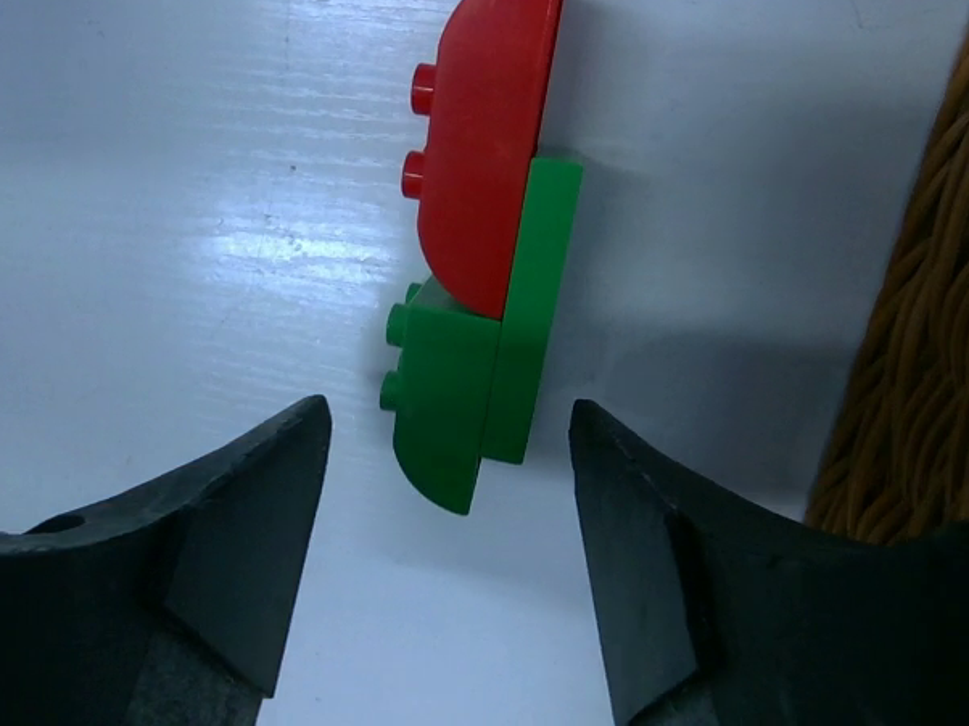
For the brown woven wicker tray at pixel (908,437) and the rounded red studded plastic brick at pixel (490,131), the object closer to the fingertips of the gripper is the rounded red studded plastic brick.
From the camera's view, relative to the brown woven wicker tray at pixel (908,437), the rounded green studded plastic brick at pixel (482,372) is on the left.
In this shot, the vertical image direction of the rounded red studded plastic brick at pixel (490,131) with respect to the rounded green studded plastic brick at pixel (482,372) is up.
